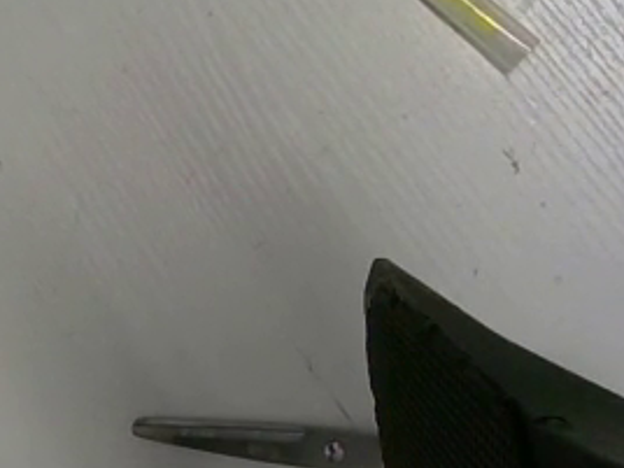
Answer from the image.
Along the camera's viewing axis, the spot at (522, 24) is 28.4 centimeters out.
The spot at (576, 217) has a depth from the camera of 29.5 centimeters.
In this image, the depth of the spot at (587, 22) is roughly 28.7 centimeters.
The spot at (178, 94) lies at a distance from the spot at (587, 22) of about 13.1 centimeters.
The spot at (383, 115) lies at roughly 29.9 centimeters from the camera.
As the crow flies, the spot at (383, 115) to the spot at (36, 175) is 12.5 centimeters.
